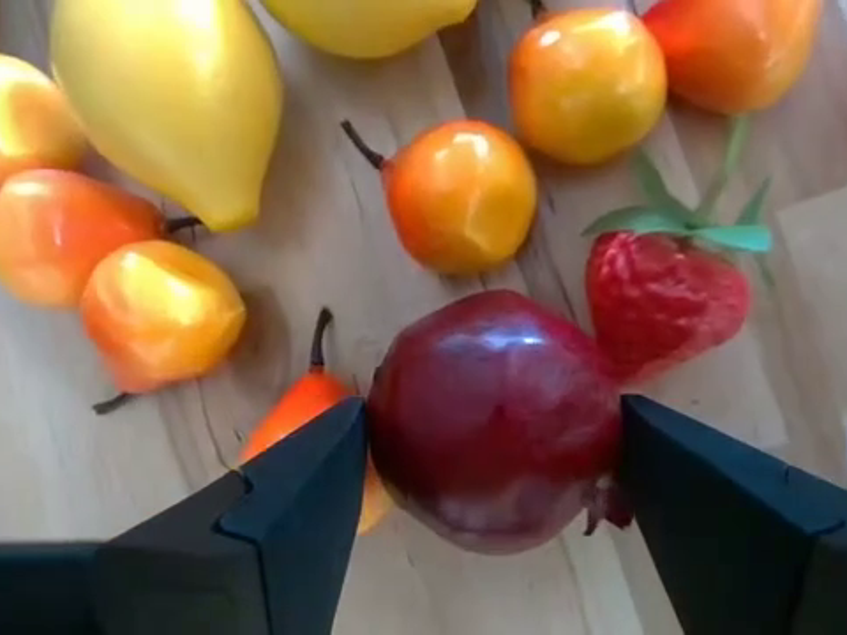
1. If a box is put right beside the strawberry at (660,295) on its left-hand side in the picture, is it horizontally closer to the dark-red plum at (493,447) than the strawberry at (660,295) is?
yes
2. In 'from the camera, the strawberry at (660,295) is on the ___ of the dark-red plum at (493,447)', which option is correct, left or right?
right
